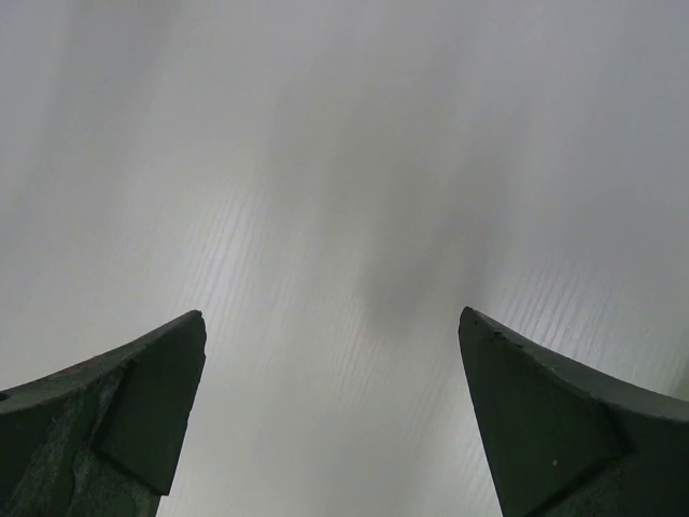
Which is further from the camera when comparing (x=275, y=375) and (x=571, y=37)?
(x=275, y=375)

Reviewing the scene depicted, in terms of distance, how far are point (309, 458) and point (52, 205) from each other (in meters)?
0.280

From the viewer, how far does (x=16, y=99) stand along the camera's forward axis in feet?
1.127

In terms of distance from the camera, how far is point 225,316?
0.293 m

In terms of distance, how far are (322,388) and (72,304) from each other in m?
0.213

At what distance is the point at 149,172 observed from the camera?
1.013 ft

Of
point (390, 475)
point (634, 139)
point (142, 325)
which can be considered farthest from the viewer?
point (142, 325)

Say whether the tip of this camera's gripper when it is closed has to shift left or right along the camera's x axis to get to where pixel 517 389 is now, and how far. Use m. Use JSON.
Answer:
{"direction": "right", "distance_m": 0.046}

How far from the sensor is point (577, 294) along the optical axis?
0.770 ft

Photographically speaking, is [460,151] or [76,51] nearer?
[460,151]

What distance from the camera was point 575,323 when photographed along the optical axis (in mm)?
235

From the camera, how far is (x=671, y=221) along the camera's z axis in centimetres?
22.2

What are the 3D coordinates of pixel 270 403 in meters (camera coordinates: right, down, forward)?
(-0.050, 0.095, 0.285)

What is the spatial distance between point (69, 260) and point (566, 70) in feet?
1.218

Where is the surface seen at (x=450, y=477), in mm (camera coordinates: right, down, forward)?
(64, 131, 254)

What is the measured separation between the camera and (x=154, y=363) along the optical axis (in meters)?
0.105

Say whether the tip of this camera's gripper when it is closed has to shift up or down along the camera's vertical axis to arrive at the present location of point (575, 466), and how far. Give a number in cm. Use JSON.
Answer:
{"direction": "down", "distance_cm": 1.8}

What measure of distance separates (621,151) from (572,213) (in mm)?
42

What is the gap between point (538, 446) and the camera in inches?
3.62

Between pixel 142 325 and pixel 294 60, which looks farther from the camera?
pixel 142 325

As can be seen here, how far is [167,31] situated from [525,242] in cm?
28.8

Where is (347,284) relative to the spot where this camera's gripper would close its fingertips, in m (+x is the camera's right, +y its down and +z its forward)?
(0.005, -0.006, 0.120)

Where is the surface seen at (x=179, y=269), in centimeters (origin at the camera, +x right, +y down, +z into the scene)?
(-11.9, 0.6, 30.2)

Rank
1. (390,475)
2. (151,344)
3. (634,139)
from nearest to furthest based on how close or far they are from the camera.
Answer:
(151,344), (634,139), (390,475)

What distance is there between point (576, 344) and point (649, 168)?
0.103m

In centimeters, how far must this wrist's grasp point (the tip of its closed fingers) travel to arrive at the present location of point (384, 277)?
11.8

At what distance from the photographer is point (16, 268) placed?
1.132 feet
